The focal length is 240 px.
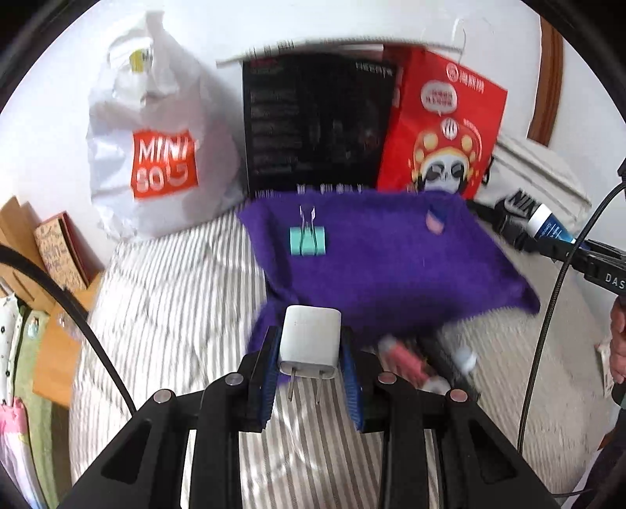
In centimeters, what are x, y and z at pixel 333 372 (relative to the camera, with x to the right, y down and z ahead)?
(1.1, 4.5, 10.0)

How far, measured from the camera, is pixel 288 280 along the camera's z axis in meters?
0.249

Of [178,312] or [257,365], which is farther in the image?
[178,312]

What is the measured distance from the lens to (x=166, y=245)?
0.961 feet

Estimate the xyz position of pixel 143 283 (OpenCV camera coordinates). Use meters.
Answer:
(-0.205, 0.015, 0.247)

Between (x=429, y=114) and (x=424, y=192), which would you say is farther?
(x=424, y=192)

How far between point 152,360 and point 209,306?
0.084 metres

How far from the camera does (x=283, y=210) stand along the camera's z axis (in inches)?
12.19

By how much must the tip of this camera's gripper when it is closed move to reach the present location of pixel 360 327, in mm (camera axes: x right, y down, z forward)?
(49, 18, 91)

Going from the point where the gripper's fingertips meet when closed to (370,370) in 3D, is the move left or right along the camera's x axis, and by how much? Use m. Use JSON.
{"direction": "right", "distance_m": 0.023}

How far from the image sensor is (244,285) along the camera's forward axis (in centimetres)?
25.5

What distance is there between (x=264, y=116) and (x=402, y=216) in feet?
0.815

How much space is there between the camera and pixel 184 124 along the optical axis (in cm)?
18.4

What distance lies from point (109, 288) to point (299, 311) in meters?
0.291

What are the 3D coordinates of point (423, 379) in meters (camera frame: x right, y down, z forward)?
(0.100, 0.095, 0.178)

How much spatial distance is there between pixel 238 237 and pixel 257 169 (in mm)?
104

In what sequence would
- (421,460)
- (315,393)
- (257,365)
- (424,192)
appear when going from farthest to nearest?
(424,192) > (315,393) > (257,365) > (421,460)

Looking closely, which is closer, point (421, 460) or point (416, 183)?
point (421, 460)

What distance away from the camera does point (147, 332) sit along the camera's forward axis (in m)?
0.205

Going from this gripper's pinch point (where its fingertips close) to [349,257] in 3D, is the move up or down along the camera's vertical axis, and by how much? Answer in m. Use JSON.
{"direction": "up", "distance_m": 0.051}

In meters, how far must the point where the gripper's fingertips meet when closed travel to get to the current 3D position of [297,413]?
0.089

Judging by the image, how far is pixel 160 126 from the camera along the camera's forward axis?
0.171 m

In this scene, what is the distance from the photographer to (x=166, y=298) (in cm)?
23.7

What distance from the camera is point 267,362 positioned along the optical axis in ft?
0.284

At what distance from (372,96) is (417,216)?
0.647 ft

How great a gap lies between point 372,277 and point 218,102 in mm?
283

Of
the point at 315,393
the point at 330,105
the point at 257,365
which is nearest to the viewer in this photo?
the point at 257,365
